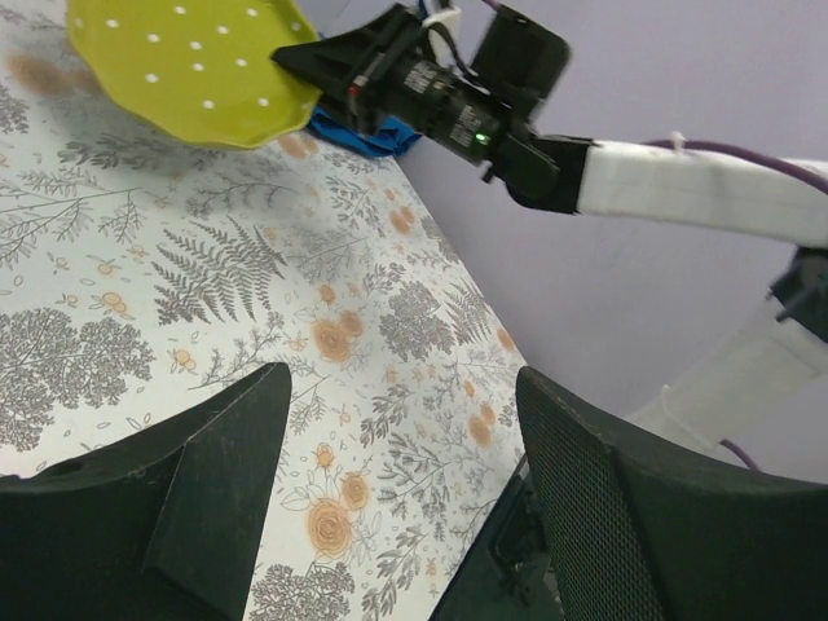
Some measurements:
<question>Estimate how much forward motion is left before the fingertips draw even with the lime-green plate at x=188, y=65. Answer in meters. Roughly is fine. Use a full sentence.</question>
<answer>The along-axis distance from the fingertips to the lime-green plate at x=188, y=65 works out to 0.32 m.</answer>
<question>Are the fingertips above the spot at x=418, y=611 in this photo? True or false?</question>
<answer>True.</answer>
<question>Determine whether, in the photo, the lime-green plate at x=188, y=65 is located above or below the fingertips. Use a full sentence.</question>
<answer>The lime-green plate at x=188, y=65 appears above the fingertips in the photo.</answer>
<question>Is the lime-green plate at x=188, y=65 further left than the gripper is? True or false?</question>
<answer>true</answer>
